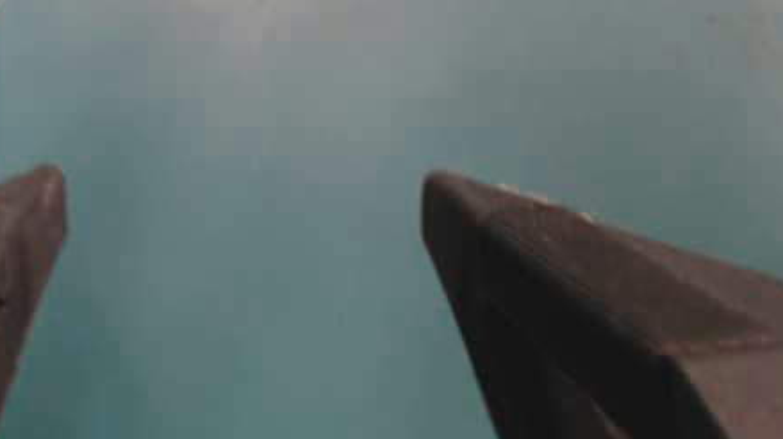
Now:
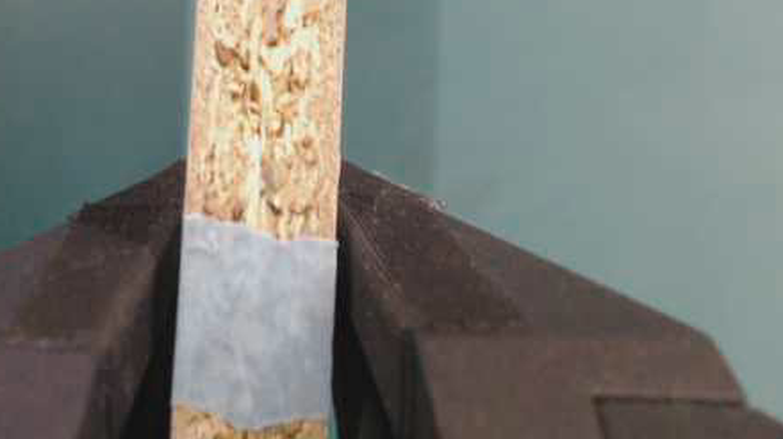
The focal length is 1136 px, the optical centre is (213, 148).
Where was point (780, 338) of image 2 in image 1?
out of view
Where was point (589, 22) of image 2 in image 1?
out of view
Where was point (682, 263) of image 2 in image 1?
out of view
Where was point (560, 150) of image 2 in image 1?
out of view
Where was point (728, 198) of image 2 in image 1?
out of view
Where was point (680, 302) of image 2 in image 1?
out of view
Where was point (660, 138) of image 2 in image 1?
out of view
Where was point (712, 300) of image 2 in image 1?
out of view
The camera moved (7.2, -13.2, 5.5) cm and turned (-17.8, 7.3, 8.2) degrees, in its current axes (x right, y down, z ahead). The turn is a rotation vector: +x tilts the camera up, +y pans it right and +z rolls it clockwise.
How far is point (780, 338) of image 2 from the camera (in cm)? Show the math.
In image 1: out of view, so can't triangulate
Depth by eye ~ 22.0 cm
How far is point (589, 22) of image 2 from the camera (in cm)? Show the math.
In image 1: out of view, so can't triangulate
Depth by eye ~ 22.7 cm
